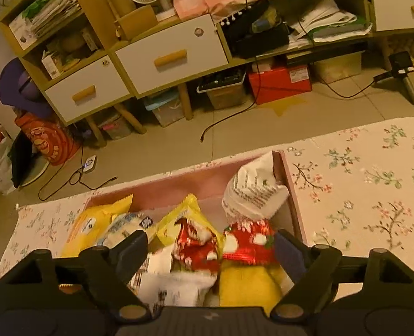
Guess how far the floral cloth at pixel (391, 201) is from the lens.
about 22.1 cm

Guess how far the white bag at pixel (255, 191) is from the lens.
about 22.0 cm

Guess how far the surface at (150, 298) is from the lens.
about 18.1 cm

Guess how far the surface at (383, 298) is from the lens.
about 5.2 cm

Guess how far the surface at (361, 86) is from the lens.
about 85.1 cm

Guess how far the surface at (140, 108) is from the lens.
about 110.4 cm

